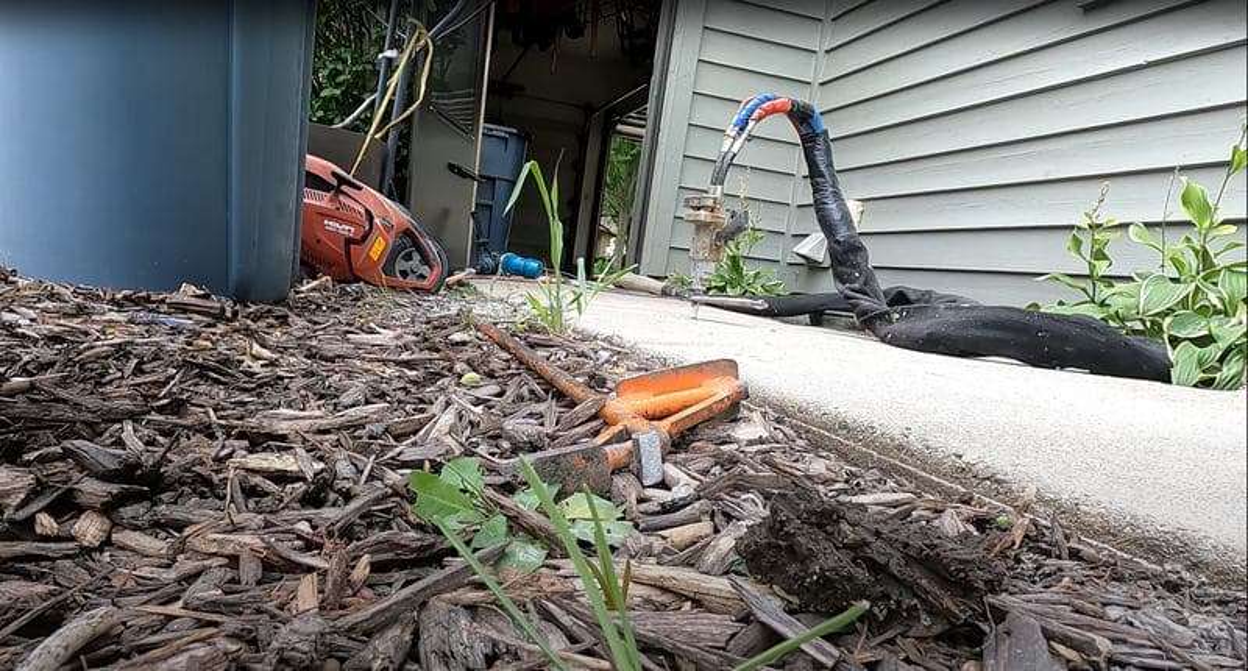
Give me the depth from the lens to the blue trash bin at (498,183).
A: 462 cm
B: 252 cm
A: 462 cm

